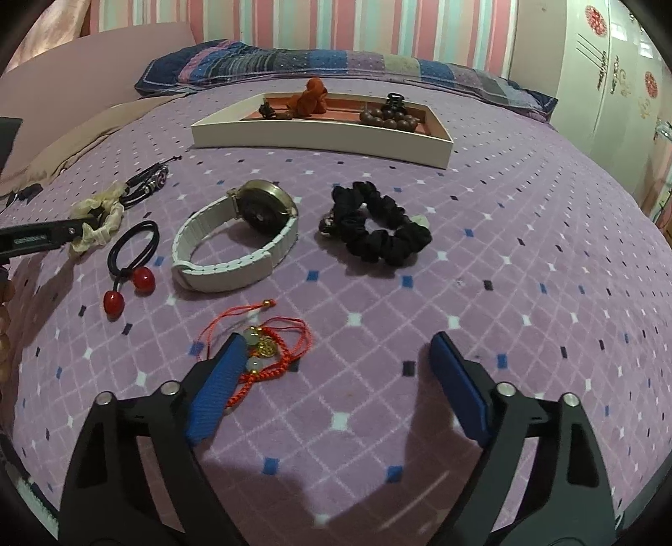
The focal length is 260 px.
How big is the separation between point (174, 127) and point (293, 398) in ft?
1.865

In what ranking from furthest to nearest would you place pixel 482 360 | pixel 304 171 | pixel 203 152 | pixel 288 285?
pixel 203 152, pixel 304 171, pixel 288 285, pixel 482 360

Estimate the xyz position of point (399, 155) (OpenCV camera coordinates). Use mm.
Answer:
(71, -124, 262)

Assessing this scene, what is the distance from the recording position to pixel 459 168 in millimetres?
270

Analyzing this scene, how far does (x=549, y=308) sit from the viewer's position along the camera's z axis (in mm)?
129

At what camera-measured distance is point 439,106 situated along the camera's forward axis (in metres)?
0.550

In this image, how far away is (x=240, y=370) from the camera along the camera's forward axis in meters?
0.101

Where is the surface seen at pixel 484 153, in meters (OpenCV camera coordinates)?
(0.236, -0.181, 0.333)

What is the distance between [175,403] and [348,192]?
151 millimetres

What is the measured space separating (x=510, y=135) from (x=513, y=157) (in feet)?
0.687

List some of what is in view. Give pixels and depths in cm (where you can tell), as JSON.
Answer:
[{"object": "white wardrobe", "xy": [608, 75]}, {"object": "wall", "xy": [336, 23]}, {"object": "purple cover", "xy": [524, 261], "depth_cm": 16.0}]

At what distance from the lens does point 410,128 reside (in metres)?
0.339

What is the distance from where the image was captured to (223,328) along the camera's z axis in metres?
0.122

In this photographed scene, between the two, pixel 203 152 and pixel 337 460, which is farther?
pixel 203 152

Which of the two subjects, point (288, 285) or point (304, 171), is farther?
point (304, 171)

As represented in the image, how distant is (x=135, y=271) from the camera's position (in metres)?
0.127

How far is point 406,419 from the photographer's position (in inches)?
3.76

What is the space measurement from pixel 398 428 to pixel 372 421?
1.2 centimetres
